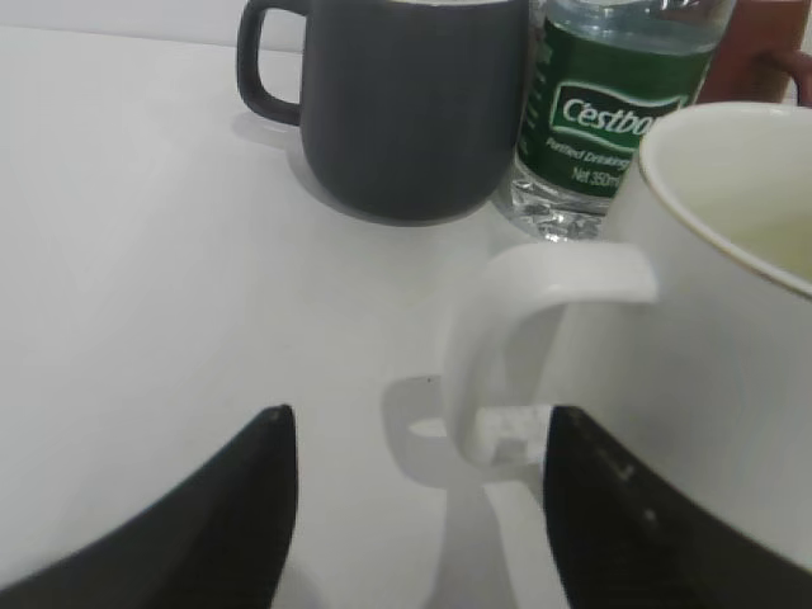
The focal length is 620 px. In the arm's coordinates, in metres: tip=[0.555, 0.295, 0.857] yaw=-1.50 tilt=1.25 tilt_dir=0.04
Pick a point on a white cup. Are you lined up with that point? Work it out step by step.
White cup: at (723, 317)
Spot straight below the gripper: (402, 544)
Gap right in the image: about 0.044 m
Gap up in the image: about 0.000 m
Image right, in the arm's axes = (cos(yaw), sin(yaw)) = (cos(-1.50), sin(-1.50)) = (0.071, -0.997)
Image up, in the arm's axes = (-sin(yaw), cos(yaw)) = (0.997, 0.071)
Move = gap right * image right + gap up * image up = 0.044 * (0.071, -0.997) + 0.000 * (0.997, 0.071) = (0.003, -0.044) m
Target = tip + move = (0.555, 0.295) + (0.003, -0.044) = (0.558, 0.251) m
Length of the move = sqrt(0.003^2 + (-0.044)^2) = 0.044 m
Lined up (within 0.02 m)? 0.044 >= 0.02, so no
